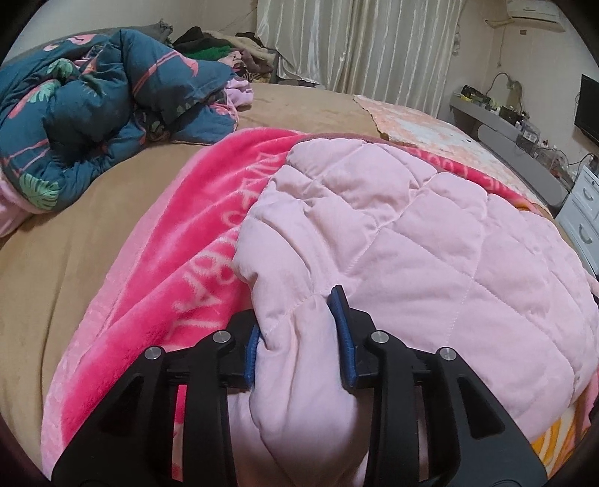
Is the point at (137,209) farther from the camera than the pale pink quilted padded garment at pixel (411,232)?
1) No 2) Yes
2

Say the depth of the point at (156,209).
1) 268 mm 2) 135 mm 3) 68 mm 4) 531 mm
1

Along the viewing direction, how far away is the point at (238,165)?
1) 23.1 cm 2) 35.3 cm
2

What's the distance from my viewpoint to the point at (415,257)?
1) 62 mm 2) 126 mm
2

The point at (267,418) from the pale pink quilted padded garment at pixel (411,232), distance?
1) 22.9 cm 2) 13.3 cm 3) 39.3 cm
2

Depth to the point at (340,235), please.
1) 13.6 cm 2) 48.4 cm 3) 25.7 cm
1

